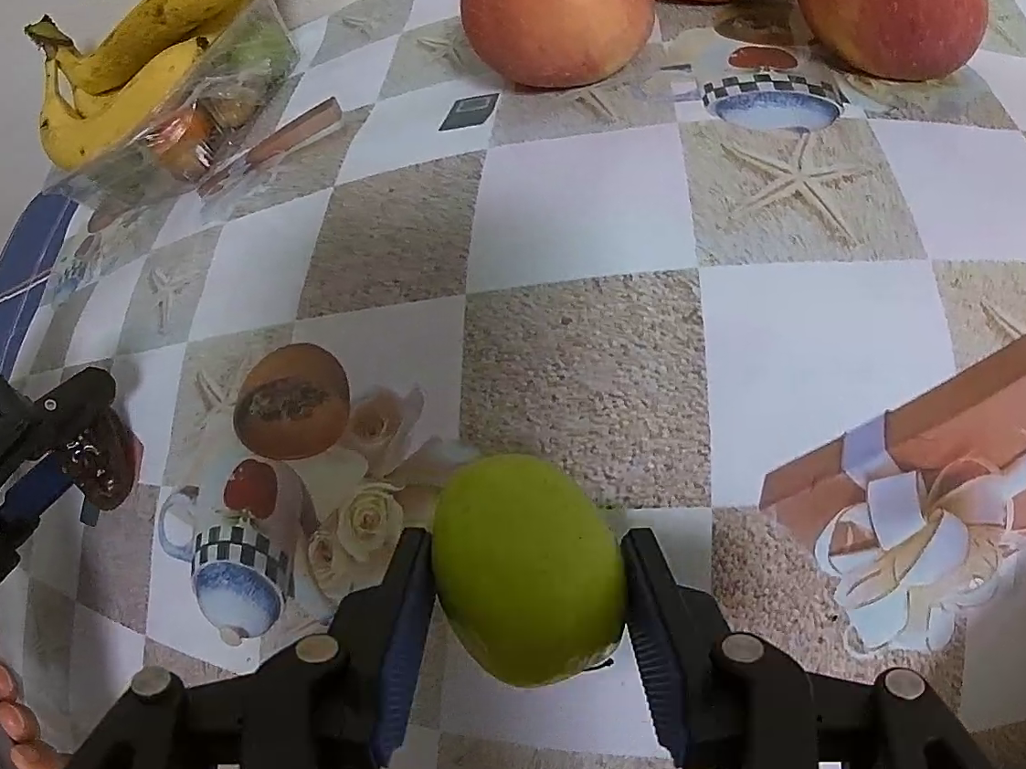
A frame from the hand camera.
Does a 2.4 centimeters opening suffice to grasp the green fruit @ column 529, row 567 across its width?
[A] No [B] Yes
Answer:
[A] No
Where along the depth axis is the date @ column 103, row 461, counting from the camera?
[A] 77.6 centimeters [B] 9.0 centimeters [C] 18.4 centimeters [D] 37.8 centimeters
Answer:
[C] 18.4 centimeters
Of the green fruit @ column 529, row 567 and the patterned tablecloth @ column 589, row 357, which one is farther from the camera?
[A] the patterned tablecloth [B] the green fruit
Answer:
[A] the patterned tablecloth
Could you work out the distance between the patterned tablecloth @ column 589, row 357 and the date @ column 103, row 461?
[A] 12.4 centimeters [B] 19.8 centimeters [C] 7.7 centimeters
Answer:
[B] 19.8 centimeters
